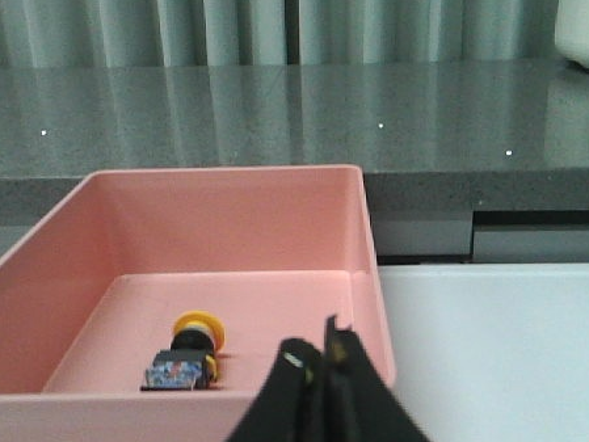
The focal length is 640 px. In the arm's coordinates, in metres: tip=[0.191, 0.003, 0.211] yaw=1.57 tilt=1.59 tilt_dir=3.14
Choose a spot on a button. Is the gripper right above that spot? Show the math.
Button: pixel (186, 353)
Where the gripper would land: below the image
Error right in the image ≈ -0.096 m
Error up in the image ≈ 0.271 m
Image right, in the arm's axes = (cos(yaw), sin(yaw)) = (cos(1.57), sin(1.57)) = (0.001, 1.000)
Image up, in the arm's axes = (-sin(yaw), cos(yaw)) = (-1.000, 0.001)
Move = error right × image right + error up × image up = -0.096 × (0.001, 1.000) + 0.271 × (-1.000, 0.001) = (-0.271, -0.096) m
Goal = tip + move = (0.191, 0.003) + (-0.271, -0.096) = (-0.080, -0.093) m
Distance to move = √((-0.271)² + (-0.096)²) = 0.288 m
Lined up (within 0.02 m)? 0.288 ≥ 0.02, so no
